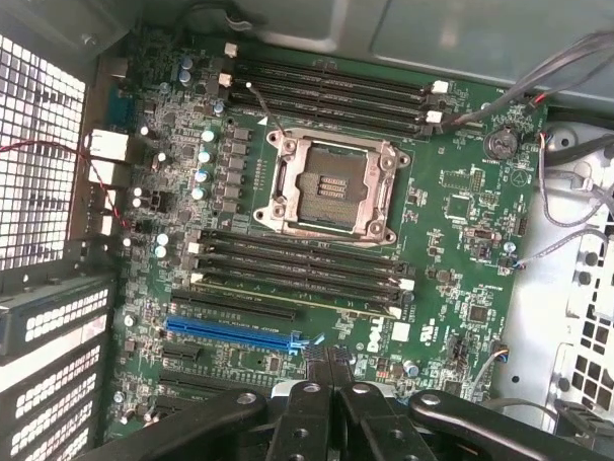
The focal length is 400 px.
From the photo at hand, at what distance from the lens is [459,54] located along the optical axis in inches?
10.01

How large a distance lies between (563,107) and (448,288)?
160 mm

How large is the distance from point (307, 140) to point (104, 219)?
15.1cm

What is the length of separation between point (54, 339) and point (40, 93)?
13.6 cm

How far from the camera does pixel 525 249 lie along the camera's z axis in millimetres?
296

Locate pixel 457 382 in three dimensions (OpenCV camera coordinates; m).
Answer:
(0.112, 0.113, 0.295)

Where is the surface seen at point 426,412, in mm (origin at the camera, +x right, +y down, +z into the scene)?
(29, 44, 95)

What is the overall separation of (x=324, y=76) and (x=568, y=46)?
146 millimetres

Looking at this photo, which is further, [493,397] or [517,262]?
[493,397]

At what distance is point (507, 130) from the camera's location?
0.921ft

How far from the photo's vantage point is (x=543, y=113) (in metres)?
0.29

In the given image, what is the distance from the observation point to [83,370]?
262 mm

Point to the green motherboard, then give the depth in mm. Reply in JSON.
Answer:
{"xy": [457, 217], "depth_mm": 290}

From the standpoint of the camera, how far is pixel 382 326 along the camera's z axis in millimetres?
293

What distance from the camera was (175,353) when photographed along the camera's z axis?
0.933 ft

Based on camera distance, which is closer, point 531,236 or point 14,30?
point 14,30

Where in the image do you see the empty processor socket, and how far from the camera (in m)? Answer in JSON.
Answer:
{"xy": [331, 182], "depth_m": 0.286}

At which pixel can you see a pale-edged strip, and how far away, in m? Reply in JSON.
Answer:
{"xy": [305, 301], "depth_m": 0.290}

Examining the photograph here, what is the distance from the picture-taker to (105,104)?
0.885ft
